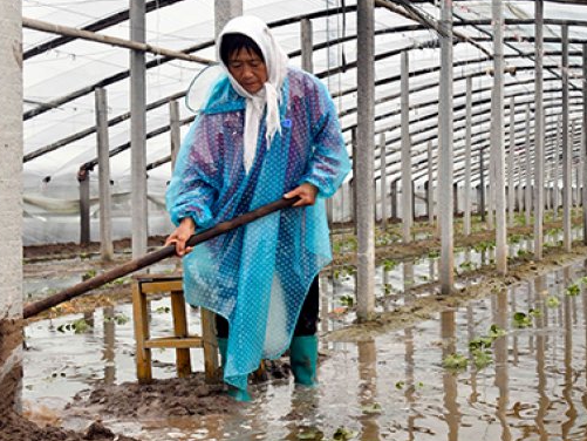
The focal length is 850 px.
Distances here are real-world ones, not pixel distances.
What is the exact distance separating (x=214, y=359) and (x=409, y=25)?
12322 mm

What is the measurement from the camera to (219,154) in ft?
14.8

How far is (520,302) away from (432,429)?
16.7 ft

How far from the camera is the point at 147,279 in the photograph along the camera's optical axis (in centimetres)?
494

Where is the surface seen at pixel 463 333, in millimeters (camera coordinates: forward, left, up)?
(6742, -1357, -905)

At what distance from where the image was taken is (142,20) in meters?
11.6

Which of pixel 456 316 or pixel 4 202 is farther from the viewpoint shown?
pixel 456 316

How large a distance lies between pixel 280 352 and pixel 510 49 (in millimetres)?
17839

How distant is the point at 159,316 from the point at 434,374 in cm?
403

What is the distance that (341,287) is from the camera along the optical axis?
432 inches

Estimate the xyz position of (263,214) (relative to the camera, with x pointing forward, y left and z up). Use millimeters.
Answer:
(4257, 148, 32)

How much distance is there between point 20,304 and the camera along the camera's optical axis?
12.5ft

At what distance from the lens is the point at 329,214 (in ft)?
67.0

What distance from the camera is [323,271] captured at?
42.6ft

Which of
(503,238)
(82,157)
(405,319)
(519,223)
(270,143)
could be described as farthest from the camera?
(519,223)

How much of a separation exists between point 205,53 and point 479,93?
41.5 ft

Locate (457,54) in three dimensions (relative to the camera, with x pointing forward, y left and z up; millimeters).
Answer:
(21028, -4081, 4134)

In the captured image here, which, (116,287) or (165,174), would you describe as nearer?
(116,287)

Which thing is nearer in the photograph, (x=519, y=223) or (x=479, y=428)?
(x=479, y=428)

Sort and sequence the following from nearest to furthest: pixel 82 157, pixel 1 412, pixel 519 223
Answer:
pixel 1 412
pixel 82 157
pixel 519 223

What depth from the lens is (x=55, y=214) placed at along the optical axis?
2102 cm

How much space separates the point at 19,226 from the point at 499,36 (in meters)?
8.37

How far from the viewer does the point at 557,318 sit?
24.3 ft
